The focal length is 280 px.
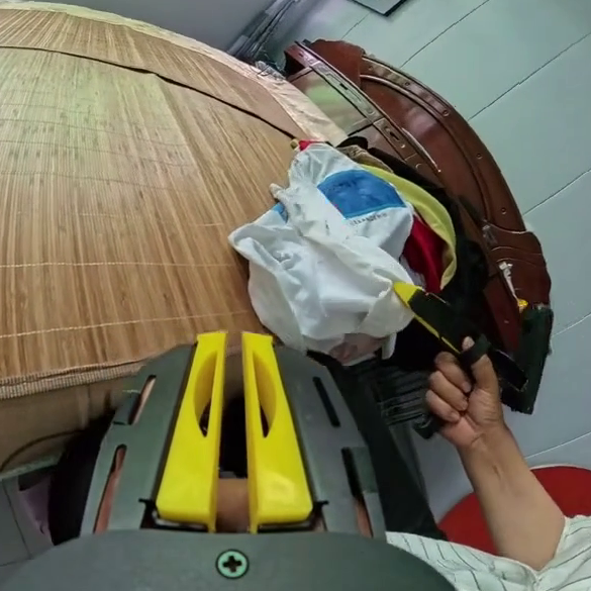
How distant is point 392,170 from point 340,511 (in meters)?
1.196

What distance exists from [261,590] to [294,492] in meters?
0.028

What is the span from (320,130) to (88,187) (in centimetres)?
158.9

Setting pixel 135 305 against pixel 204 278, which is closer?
pixel 135 305

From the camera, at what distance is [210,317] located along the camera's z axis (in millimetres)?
346

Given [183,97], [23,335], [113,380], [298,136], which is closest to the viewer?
[23,335]

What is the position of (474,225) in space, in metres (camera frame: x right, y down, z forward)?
(0.959, -0.391, 1.380)

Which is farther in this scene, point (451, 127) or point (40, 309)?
point (451, 127)

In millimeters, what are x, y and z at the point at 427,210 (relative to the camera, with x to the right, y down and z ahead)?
(460, -297, 934)

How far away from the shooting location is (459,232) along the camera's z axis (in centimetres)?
108.3

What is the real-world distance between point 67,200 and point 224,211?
0.268m

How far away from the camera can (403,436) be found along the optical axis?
177.3cm

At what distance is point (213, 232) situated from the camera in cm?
44.3

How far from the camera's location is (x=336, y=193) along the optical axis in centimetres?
80.9

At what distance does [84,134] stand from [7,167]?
16.5 centimetres

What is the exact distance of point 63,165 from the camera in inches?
11.76

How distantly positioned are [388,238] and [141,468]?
2.576 ft

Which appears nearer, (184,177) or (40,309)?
(40,309)

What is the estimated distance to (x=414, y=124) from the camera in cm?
166.9

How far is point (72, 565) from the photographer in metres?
0.027

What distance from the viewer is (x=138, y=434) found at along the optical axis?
0.065 metres

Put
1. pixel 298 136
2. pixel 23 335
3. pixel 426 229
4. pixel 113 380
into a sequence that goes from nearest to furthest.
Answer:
pixel 23 335 → pixel 113 380 → pixel 426 229 → pixel 298 136

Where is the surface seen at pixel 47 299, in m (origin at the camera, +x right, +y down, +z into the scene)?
(-0.236, -0.005, 0.206)
